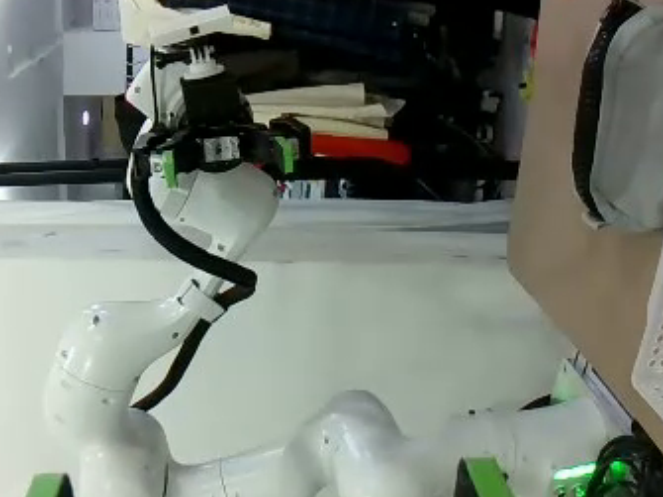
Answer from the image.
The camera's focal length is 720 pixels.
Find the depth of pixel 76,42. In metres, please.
5.91 m
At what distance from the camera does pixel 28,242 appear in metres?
1.95 m
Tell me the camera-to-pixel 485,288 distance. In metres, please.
2.05 m
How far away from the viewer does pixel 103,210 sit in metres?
2.27 m
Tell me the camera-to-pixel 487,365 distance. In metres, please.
2.15 m
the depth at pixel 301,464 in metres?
0.89 m
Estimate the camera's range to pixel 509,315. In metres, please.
2.10 m
